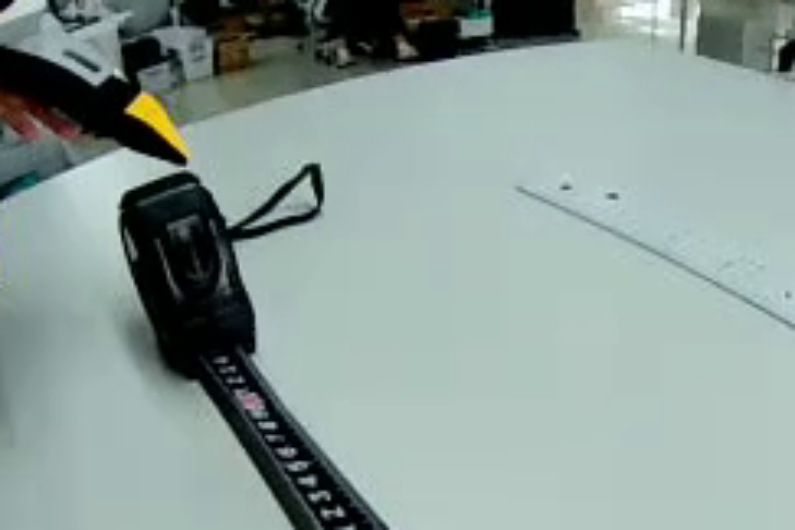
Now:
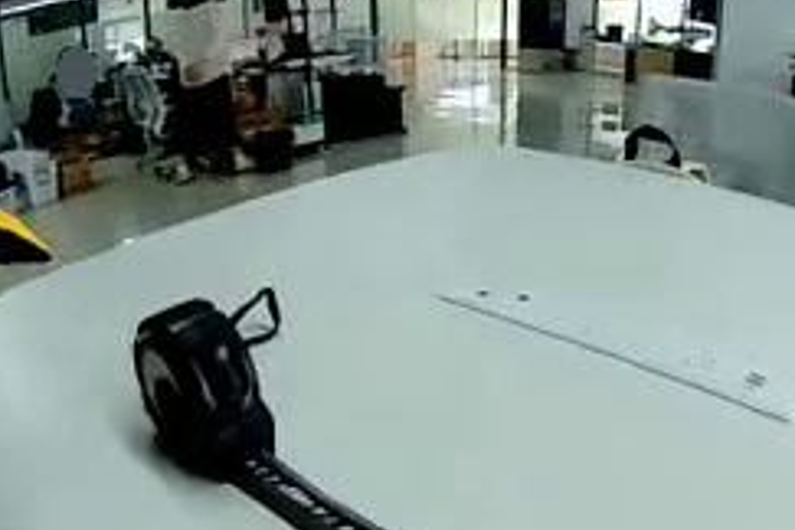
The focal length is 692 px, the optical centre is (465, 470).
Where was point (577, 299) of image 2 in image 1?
[678, 206]
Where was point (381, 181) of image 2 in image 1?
[510, 65]
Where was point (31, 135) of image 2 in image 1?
[189, 14]
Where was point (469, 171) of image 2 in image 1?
[612, 63]
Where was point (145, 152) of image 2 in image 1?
[306, 34]
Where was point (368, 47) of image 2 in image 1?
out of view
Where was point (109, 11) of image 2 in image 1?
out of view
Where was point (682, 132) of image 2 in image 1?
out of view
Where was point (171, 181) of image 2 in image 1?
[331, 64]
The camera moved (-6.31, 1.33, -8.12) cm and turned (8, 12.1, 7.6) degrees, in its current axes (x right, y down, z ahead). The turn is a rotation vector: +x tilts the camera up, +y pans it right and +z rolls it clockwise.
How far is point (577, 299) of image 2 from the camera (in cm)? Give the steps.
In image 1: (678, 206)
Lens distortion: too large to triangulate
Depth ~ 54.9 cm
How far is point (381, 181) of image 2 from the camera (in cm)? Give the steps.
In image 1: (510, 65)
Lens distortion: too large to triangulate
Depth ~ 91.0 cm
